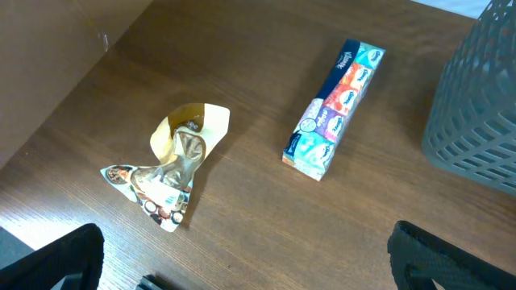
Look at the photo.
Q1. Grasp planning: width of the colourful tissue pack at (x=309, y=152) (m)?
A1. Roughly 0.067 meters

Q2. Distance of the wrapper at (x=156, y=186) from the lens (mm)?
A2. Roughly 407 millimeters

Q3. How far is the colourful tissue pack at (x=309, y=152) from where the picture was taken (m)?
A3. Roughly 0.398 meters

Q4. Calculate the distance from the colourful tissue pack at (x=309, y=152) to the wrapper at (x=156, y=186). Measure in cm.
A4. Roughly 24.1 centimeters

